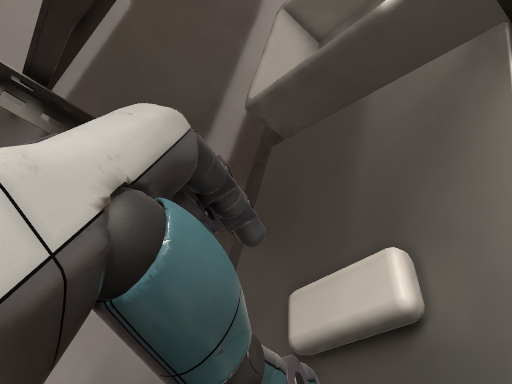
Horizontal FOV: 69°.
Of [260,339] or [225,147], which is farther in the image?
[225,147]

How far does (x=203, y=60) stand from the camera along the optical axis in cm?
86.1

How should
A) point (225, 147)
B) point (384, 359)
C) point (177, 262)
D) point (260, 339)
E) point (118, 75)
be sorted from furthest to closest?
point (225, 147), point (118, 75), point (260, 339), point (384, 359), point (177, 262)

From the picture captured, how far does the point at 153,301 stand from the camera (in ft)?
0.309

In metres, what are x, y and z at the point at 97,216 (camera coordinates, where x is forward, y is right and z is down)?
(0.086, -0.036, 0.006)

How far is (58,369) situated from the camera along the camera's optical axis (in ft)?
1.769

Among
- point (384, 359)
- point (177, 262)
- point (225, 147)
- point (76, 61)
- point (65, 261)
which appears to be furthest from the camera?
point (225, 147)

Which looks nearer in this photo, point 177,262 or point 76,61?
point 177,262

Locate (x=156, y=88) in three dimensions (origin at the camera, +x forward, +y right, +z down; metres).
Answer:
(0.764, -0.202, -0.211)

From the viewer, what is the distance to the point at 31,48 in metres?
0.442

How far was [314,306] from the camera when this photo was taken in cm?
21.9

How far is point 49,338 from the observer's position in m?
0.073

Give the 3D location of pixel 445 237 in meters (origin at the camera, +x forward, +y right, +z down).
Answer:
(0.199, 0.100, 0.024)

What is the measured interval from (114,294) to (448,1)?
1.411 feet

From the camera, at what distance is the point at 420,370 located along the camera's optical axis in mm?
175

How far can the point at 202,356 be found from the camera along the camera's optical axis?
105mm

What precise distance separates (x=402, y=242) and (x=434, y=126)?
0.270ft

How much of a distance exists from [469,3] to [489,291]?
0.334 m

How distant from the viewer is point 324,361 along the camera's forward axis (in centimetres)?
21.9

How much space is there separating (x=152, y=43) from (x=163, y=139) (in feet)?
2.447

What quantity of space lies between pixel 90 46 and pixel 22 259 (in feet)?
2.427

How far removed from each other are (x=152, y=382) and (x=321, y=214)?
0.489 meters

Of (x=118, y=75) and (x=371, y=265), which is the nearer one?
(x=371, y=265)
